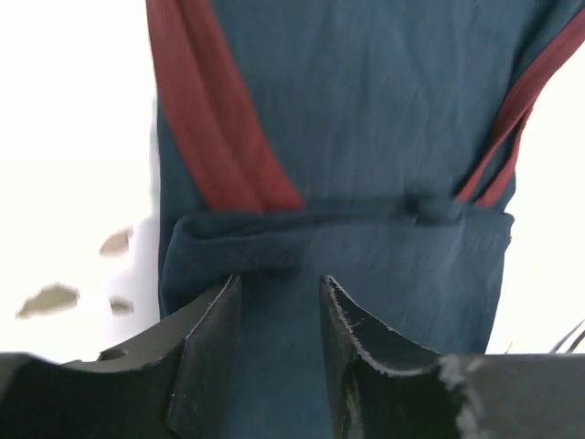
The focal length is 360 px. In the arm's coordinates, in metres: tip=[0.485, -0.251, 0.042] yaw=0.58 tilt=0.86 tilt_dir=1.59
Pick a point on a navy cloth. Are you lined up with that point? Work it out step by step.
Navy cloth: pixel (378, 95)
Going straight down, the gripper lands at: (263, 273)
Offset right in the picture ≈ 0.072 m
Offset up in the picture ≈ 0.086 m
Picture right, in the arm's axes = (cos(yaw), sin(yaw)) = (cos(0.58), sin(0.58)) = (0.836, 0.548)
Picture up, in the arm's axes = (-sin(yaw), cos(yaw)) = (-0.548, 0.836)
Move = offset right × picture right + offset up × picture up = 0.072 × (0.836, 0.548) + 0.086 × (-0.548, 0.836) = (0.013, 0.111) m
New position = tip + move = (0.485, -0.251) + (0.013, 0.111) = (0.498, -0.140) m
Distance to move = √(0.013² + 0.111²) = 0.112 m
Lined up (within 0.02 m)? 0.112 ≥ 0.02, so no
